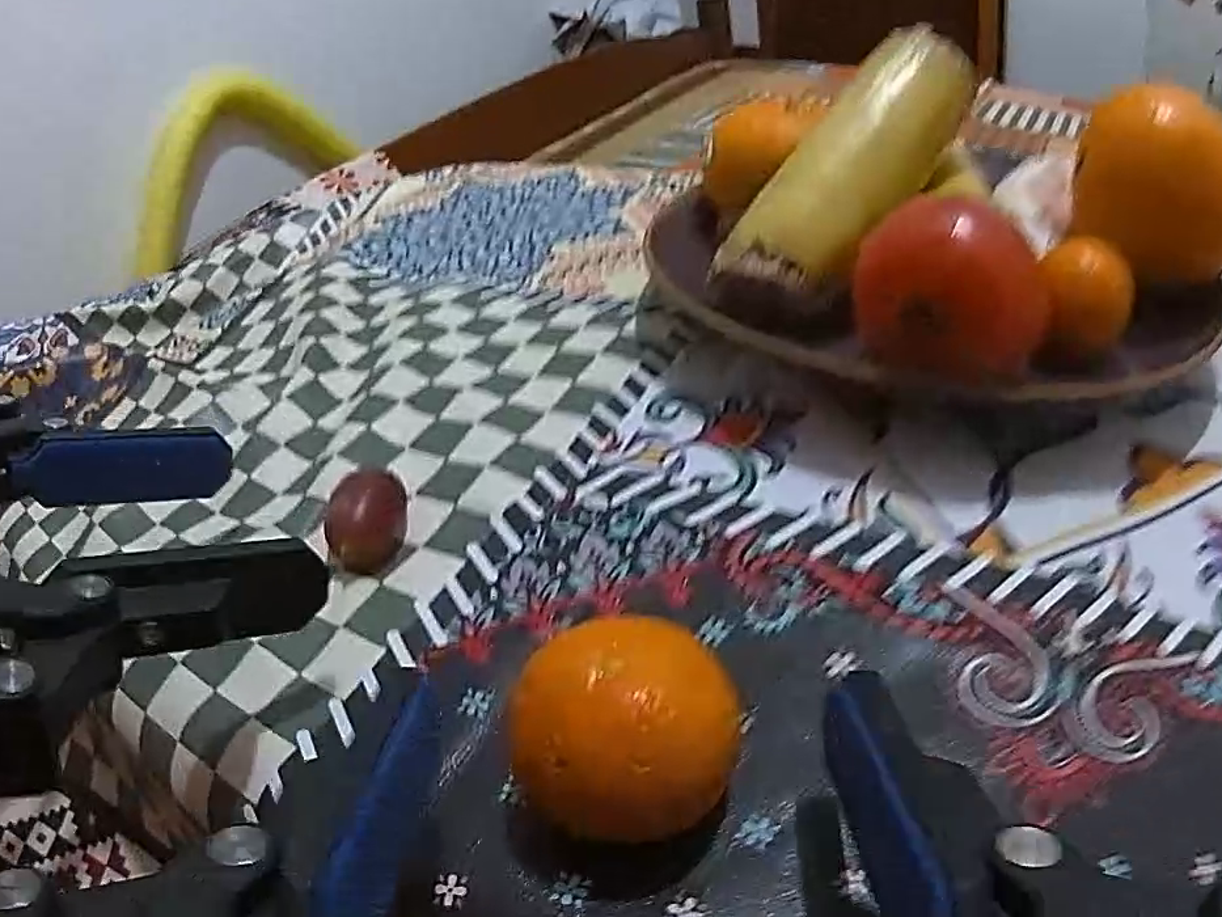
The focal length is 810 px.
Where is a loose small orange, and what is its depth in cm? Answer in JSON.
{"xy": [625, 727], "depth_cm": 11.1}
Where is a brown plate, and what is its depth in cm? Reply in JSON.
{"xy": [1162, 371], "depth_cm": 16.6}
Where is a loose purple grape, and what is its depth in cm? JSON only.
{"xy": [366, 518], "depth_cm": 18.4}
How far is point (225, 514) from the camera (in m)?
0.21
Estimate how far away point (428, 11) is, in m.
1.47
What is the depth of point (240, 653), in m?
0.17
